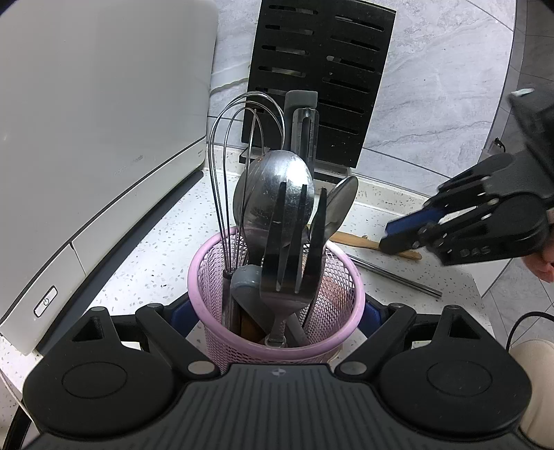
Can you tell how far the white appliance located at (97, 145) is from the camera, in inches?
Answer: 7
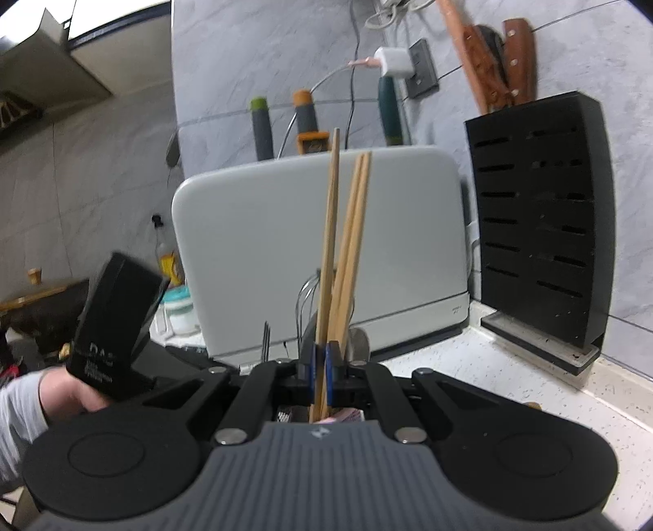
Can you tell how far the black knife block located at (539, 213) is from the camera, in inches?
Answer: 9
